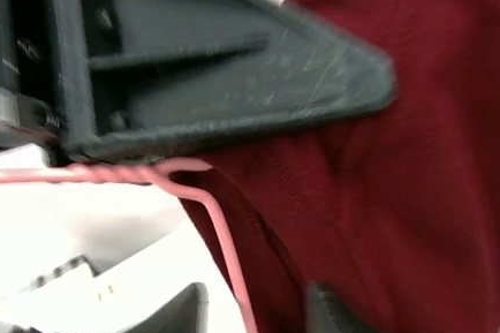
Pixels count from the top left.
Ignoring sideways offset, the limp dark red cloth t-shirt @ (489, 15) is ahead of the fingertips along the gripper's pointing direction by 4.3 centimetres.
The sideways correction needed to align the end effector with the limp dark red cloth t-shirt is 6.5 centimetres right.
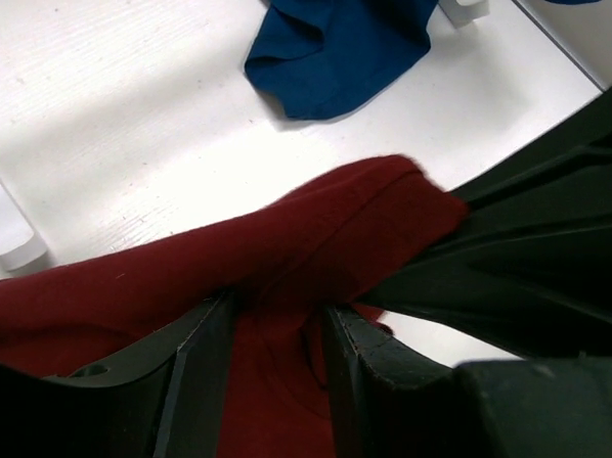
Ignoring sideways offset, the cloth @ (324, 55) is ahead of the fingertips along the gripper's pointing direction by 30.5 centimetres.
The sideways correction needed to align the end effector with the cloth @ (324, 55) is 4.0 centimetres right.
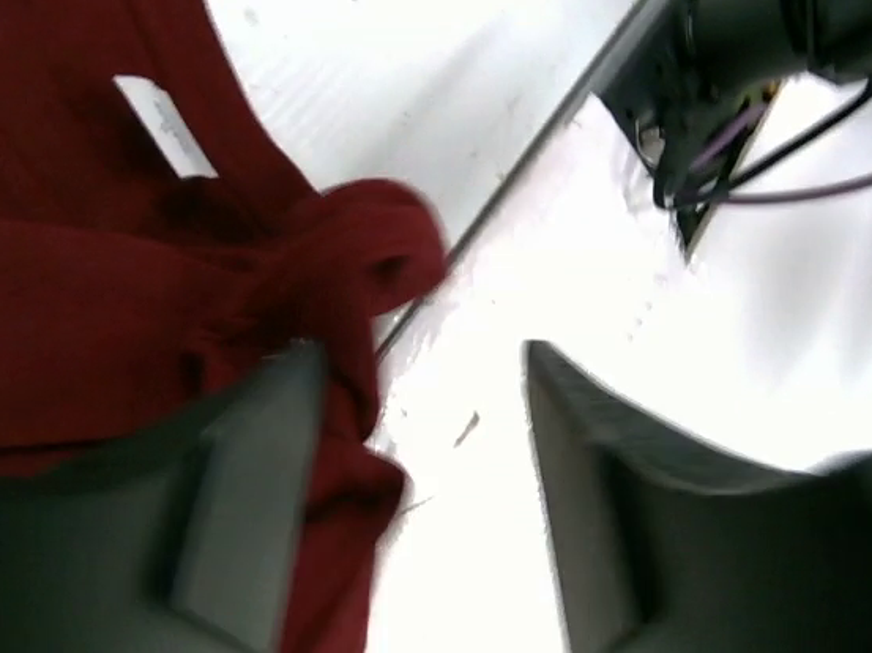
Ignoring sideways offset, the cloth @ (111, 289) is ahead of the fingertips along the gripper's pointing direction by 2.8 centimetres.
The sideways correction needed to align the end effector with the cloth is 8.9 centimetres left.
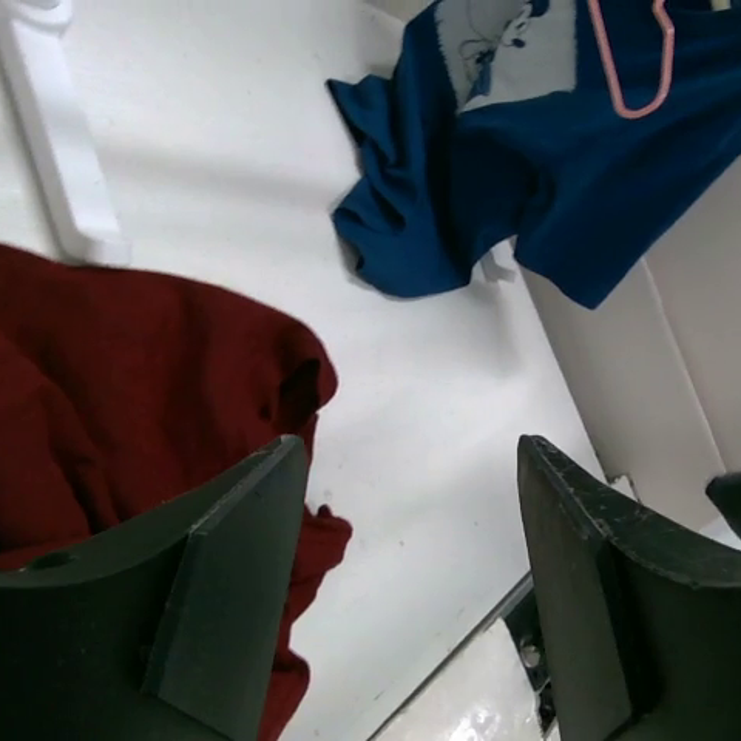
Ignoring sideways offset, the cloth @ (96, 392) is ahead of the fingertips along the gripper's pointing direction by 11.2 centimetres.
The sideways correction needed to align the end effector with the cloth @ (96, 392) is 17.0 centimetres left.
